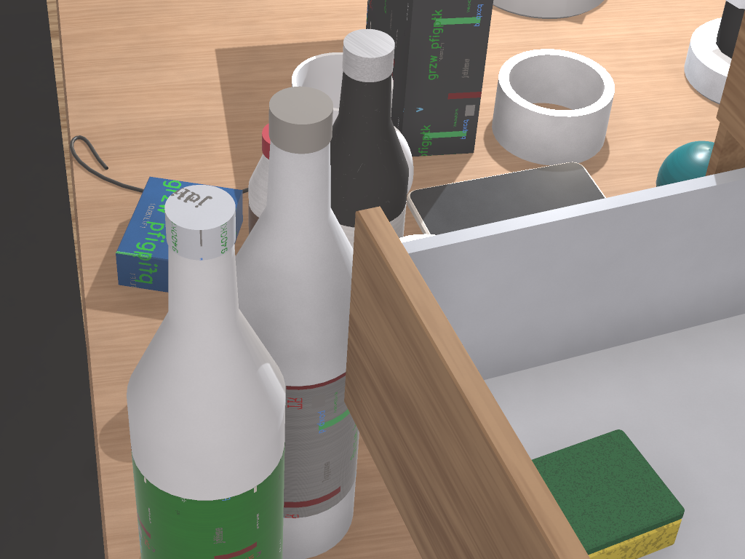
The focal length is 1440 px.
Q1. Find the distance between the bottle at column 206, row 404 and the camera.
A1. 65.6 cm.

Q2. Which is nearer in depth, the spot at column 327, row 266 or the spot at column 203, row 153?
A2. The spot at column 327, row 266.

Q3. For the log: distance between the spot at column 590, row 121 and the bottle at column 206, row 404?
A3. 55.2 cm.

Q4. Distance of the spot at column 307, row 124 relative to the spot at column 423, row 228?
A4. 41.0 cm.

